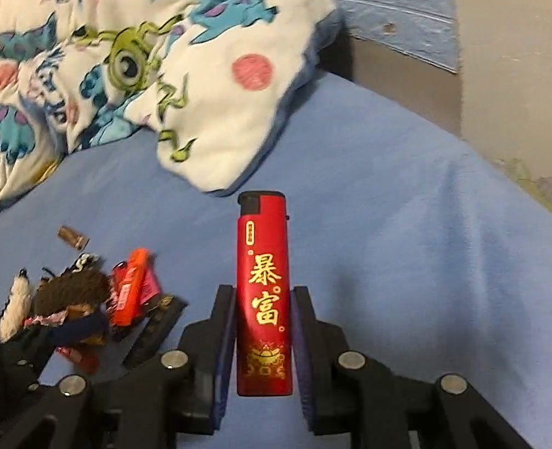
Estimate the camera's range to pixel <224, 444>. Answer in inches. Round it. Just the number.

8

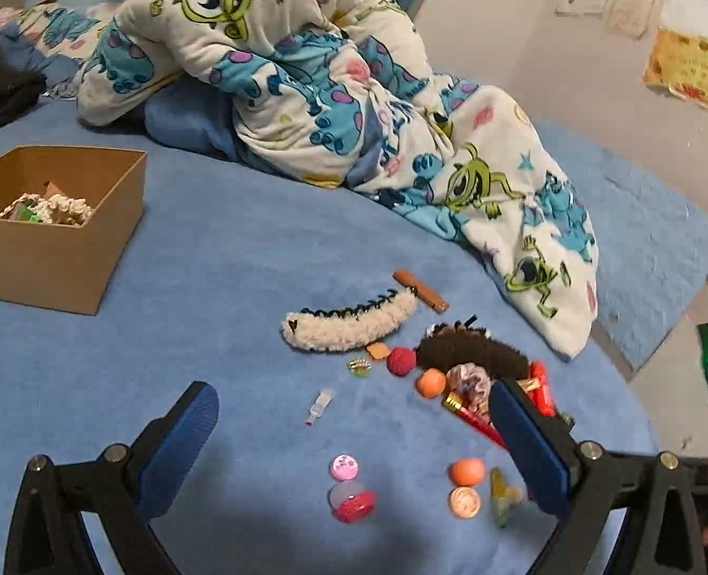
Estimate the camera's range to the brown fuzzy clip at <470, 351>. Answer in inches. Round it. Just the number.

11

